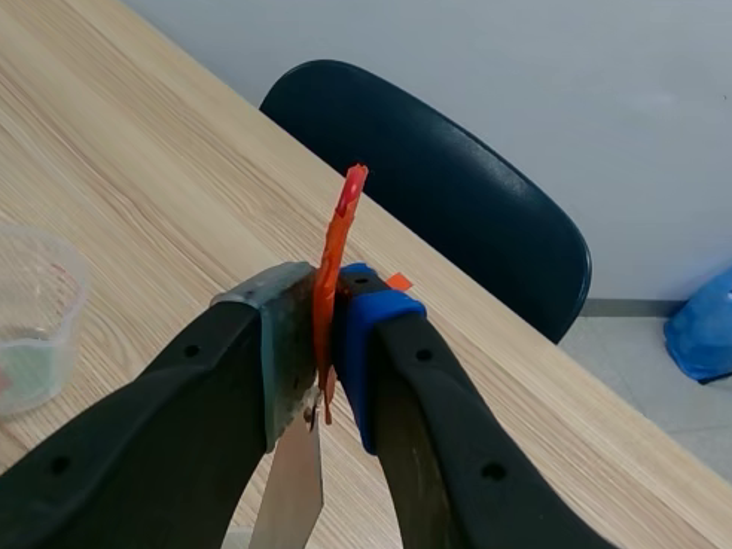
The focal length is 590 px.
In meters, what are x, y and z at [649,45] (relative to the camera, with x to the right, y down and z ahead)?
(0.526, -0.426, 1.057)

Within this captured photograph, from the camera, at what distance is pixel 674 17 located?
1022 millimetres

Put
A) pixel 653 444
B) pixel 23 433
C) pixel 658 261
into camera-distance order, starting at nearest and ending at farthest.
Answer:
pixel 23 433 → pixel 653 444 → pixel 658 261

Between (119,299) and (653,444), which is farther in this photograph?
(653,444)

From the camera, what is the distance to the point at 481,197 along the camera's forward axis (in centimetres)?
62.1

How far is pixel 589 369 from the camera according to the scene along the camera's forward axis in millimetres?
1646

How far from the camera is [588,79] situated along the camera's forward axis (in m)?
1.092

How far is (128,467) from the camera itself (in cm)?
6.5

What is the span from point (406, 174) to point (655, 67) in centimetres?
74.0

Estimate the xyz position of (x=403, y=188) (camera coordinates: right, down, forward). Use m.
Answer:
(0.043, -0.096, 0.651)

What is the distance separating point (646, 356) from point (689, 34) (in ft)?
3.345

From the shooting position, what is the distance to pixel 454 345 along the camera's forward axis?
1.698 feet

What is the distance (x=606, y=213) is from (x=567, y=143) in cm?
28.8

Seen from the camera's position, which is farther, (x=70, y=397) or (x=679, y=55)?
(x=679, y=55)

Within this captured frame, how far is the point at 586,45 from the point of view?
3.394 ft

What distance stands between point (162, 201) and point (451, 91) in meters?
0.681

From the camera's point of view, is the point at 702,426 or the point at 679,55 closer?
the point at 679,55

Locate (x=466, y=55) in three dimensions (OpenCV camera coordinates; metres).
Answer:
(0.175, -0.380, 1.004)

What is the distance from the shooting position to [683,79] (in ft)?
3.723

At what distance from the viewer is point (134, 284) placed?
0.458 m

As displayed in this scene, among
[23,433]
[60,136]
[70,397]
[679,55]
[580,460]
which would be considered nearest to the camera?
[23,433]

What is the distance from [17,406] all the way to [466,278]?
39.6 centimetres

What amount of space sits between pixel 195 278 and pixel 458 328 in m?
0.236
